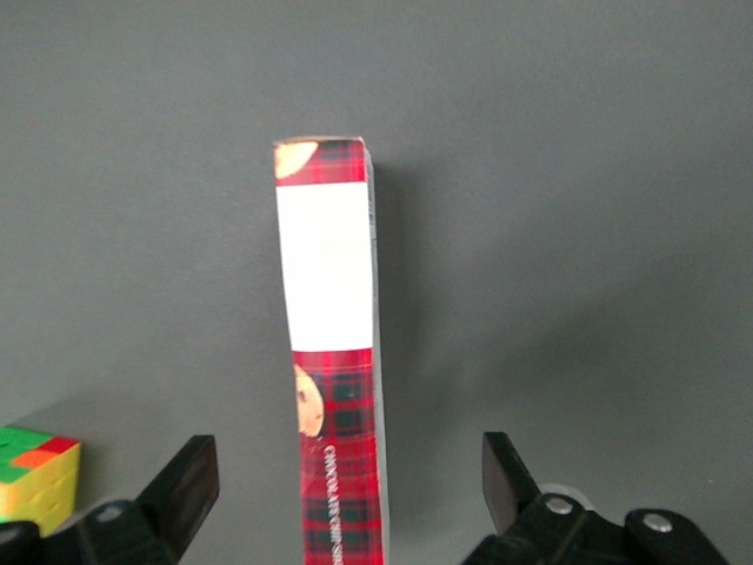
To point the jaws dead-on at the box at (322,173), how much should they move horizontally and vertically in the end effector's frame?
Left: 12 millimetres, up: 95 millimetres.

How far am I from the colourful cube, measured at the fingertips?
233 millimetres.

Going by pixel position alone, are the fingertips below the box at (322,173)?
Yes.

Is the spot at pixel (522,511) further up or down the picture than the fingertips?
Down.

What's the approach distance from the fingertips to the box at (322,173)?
46 millimetres.

